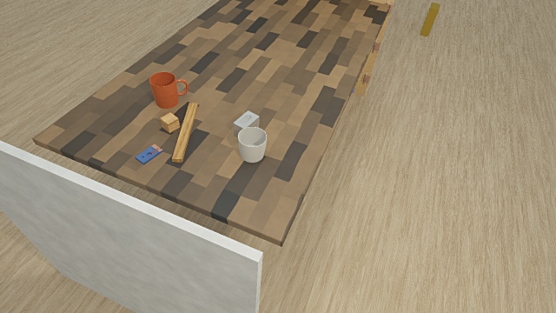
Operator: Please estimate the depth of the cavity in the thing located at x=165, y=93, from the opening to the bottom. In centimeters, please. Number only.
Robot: 9.7
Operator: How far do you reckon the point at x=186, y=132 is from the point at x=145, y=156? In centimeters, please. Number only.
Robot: 15.3
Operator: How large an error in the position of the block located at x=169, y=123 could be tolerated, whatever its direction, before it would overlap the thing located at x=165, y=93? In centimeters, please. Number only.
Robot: 7.0
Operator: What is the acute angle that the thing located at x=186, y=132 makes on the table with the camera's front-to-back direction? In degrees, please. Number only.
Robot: 3
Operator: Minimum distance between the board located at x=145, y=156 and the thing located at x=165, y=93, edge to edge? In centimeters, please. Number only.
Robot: 18.6
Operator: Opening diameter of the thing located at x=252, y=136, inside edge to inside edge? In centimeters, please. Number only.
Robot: 8.7
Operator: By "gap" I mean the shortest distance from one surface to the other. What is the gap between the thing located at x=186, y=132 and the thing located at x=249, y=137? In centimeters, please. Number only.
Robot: 17.5
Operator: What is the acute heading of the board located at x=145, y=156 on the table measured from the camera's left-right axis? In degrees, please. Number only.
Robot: 54
